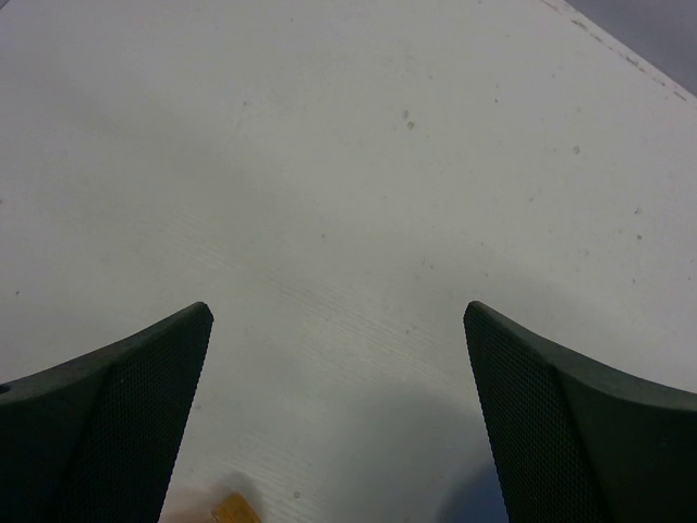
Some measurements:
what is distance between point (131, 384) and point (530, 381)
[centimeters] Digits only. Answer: 9.5
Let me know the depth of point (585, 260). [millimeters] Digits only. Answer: 403
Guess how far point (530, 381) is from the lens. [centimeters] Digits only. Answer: 9.8
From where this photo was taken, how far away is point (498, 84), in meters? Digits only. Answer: 0.415
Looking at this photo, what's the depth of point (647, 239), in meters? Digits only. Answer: 0.429
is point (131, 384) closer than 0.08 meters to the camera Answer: no
